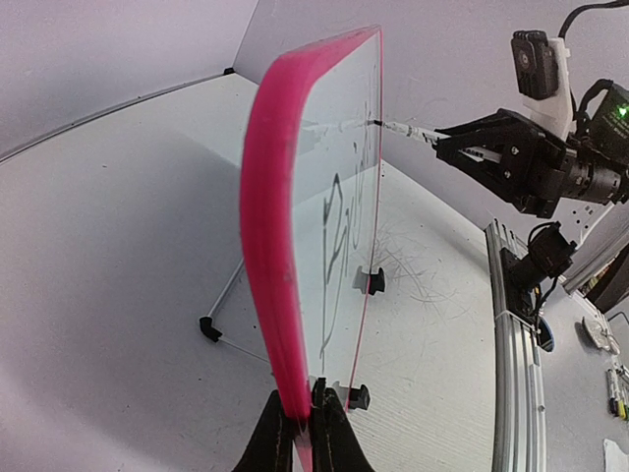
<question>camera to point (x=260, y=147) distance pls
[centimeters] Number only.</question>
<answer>4.2</answer>
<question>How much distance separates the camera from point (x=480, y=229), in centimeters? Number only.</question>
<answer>71.7</answer>
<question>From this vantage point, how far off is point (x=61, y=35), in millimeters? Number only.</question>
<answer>306</answer>
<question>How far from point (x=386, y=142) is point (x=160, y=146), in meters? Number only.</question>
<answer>0.474</answer>
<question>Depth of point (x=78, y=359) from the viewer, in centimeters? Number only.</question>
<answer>21.6</answer>
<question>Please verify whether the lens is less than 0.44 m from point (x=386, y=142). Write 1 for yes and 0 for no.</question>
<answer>0</answer>
